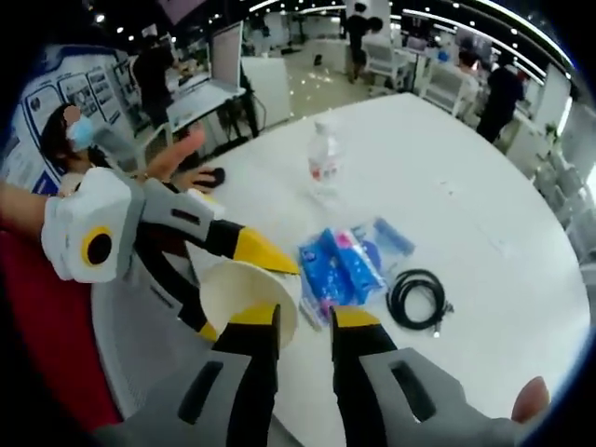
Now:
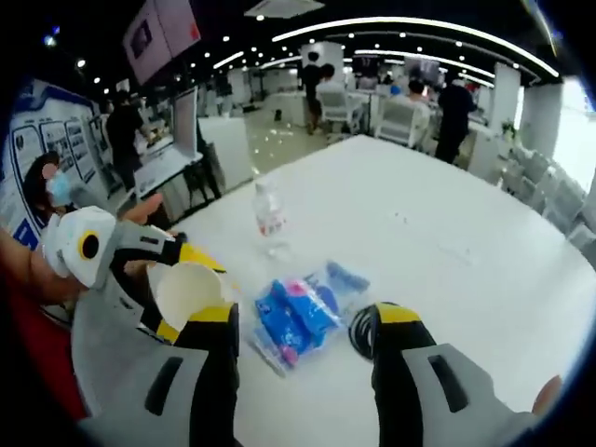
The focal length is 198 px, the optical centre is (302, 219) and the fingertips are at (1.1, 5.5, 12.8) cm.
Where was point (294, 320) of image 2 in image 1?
[339, 273]
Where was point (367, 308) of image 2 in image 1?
[408, 272]
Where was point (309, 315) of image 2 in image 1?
[355, 269]
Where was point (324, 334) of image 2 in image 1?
[368, 292]
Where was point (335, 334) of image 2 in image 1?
[378, 293]
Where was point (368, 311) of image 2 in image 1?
[409, 275]
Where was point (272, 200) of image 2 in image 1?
[331, 144]
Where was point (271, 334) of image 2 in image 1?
[312, 285]
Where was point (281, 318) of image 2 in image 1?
[325, 268]
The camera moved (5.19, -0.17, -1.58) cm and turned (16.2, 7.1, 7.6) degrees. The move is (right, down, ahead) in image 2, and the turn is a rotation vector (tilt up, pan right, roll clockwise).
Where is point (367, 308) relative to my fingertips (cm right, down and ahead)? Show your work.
Match in image 1: (408, 272)
Lens distortion: too large to triangulate
Depth by eye ≈ 30.8 cm
Right of the camera ≈ 11.4 cm
Down from the camera ≈ 15.6 cm
From the fingertips = (right, down, depth) - fingertips = (11.4, 15.6, 30.8) - (1.1, 5.5, 12.8) = (10.3, 10.1, 18.0) cm
Between the fingers? no
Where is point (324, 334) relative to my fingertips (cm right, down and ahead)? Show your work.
Match in image 1: (368, 292)
Lens distortion: too large to triangulate
Depth by eye ≈ 24.9 cm
Right of the camera ≈ 3.2 cm
Down from the camera ≈ 16.6 cm
From the fingertips = (right, down, depth) - fingertips = (3.2, 16.6, 24.9) - (1.1, 5.5, 12.8) = (2.1, 11.1, 12.1) cm
Between the fingers? no
